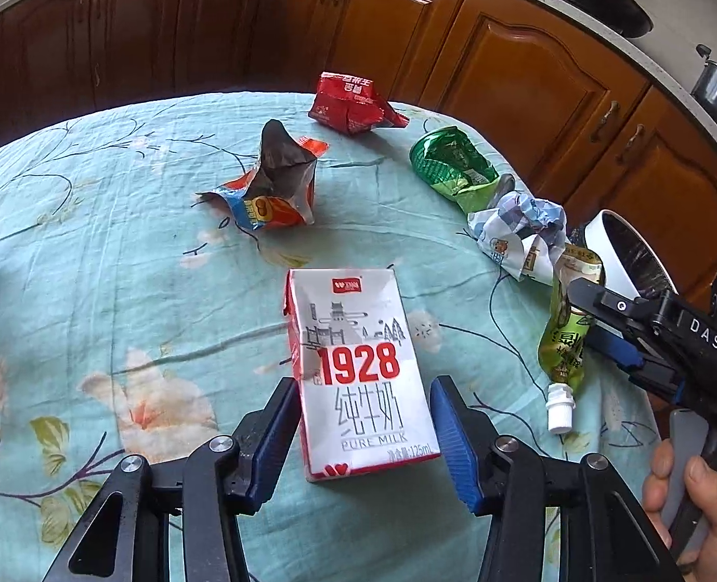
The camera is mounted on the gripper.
Operator: Could you check if the red packet at <350, 104> is closer to the camera than 20 inches? Yes or no?
Robot: yes
Operator: Could you check if the green bag at <454, 166> is closer to the camera than 20 inches? Yes or no?
Robot: yes
Operator: Could you check if the surface at <303, 238> is closer to the camera than 4 inches? Yes or no?
Robot: no
Operator: Could you check if the surface at <186, 454> is closer to the camera than 3 inches? Yes or no?
Robot: no
Operator: Could you check if the teal floral cloth at <119, 273> is closer to the camera than 4 inches? Yes or no?
Robot: no
Operator: Could you check if the torn snack wrapper at <272, 189> is closer to the camera than 4.5 inches? Yes or no?
Robot: no
Operator: Which has the larger depth value, the surface at <184, 504> or the surface at <208, 326>?
Robot: the surface at <208, 326>
